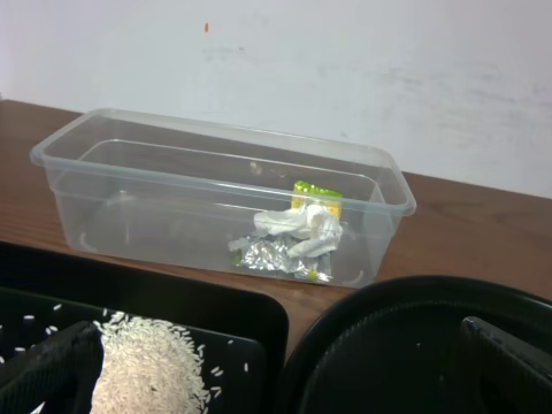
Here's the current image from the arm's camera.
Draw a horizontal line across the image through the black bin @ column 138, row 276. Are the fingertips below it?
Yes
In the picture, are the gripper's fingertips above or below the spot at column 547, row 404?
Above
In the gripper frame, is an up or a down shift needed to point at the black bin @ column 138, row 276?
Down
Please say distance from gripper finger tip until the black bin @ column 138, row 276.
Approximately 213 mm
